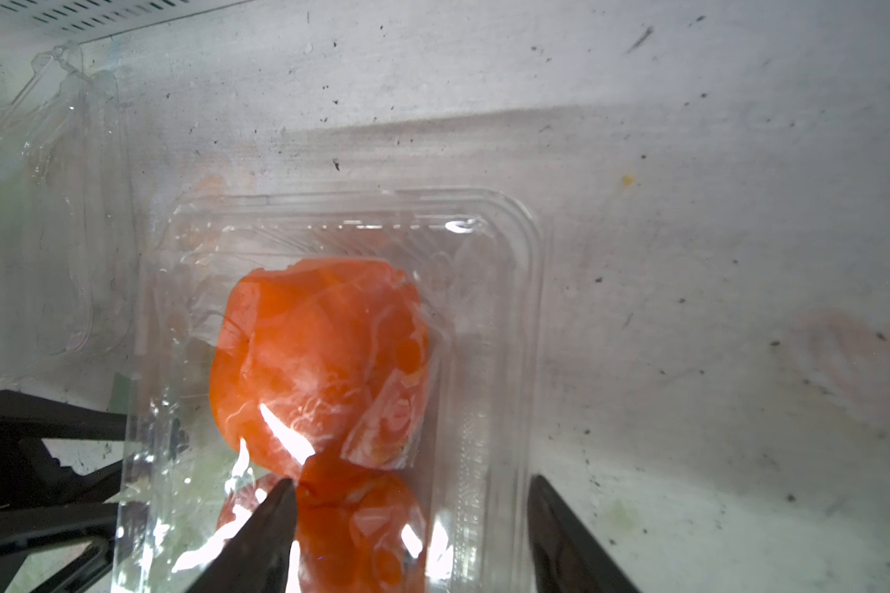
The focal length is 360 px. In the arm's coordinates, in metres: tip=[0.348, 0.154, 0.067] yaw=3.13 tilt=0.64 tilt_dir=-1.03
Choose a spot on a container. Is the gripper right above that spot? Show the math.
Container: pixel (473, 492)
Going straight down, the gripper lands at: (463, 426)
Gap right in the image ≈ 0.004 m
Gap up in the image ≈ -0.024 m
Image right, in the arm's axes = (cos(yaw), sin(yaw)) = (cos(3.13), sin(3.13)) = (-1.000, 0.012)
Image up, in the arm's axes = (-sin(yaw), cos(yaw)) = (-0.012, -1.000)
Move = gap right * image right + gap up * image up = 0.004 * (-1.000, 0.012) + (-0.024) * (-0.012, -1.000) = (-0.004, 0.024) m
Goal = tip + move = (0.348, 0.154) + (-0.004, 0.024) = (0.344, 0.178) m
Distance to move = sqrt((-0.004)^2 + 0.024^2) = 0.024 m
Lined up (within 0.02 m)? 0.024 >= 0.02, so no
